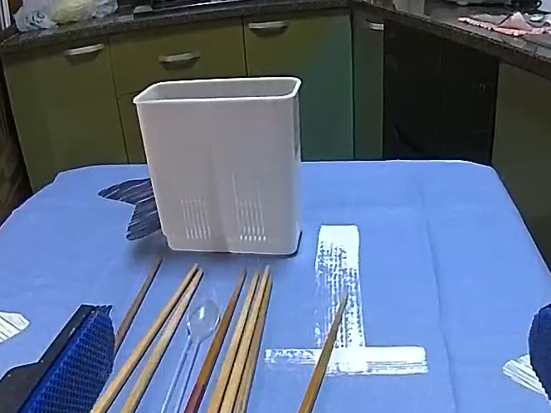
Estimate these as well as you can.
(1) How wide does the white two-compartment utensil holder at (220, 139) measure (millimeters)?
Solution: roughly 140 mm
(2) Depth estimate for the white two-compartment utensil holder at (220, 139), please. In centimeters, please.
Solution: roughly 43.8 cm
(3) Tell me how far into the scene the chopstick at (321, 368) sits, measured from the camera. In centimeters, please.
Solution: roughly 35.5 cm
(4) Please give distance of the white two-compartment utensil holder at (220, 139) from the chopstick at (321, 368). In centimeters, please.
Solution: roughly 21.0 cm
